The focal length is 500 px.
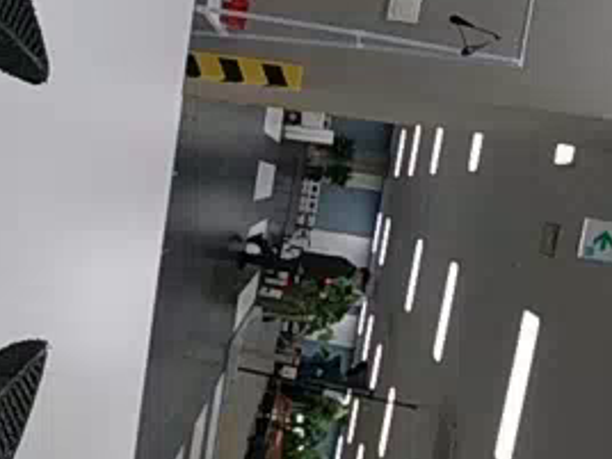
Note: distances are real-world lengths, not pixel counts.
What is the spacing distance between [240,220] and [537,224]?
3.161 metres

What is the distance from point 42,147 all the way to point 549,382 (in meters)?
3.978

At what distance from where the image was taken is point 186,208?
3.666m

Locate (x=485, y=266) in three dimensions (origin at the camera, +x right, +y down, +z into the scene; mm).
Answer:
(1837, 373, 5400)

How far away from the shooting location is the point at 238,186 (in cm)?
550.9

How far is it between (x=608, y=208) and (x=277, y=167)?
19.152 feet

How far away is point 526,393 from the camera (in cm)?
397.8

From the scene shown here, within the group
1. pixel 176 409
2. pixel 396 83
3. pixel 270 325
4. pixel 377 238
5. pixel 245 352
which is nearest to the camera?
pixel 396 83

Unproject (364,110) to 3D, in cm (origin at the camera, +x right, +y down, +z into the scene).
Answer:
(28.3, -59.4, 249.4)

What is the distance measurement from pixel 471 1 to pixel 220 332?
466.2 cm

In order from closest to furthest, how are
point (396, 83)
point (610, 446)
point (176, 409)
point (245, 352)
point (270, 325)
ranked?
point (396, 83) < point (610, 446) < point (176, 409) < point (245, 352) < point (270, 325)

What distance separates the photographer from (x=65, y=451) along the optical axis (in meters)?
0.409

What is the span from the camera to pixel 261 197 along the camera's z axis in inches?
286.49

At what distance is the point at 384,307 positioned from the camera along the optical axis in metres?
11.257

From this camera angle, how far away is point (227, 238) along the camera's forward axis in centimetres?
532.3

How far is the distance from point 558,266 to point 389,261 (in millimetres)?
8162

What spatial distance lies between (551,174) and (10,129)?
4.426 metres

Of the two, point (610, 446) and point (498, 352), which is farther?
point (498, 352)

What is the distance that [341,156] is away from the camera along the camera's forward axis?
13.448m

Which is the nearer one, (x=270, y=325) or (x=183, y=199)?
(x=183, y=199)

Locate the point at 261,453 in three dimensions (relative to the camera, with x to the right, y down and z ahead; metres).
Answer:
(-0.938, 4.582, 10.236)

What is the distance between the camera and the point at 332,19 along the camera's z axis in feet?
6.574

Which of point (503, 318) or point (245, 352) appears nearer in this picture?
point (503, 318)
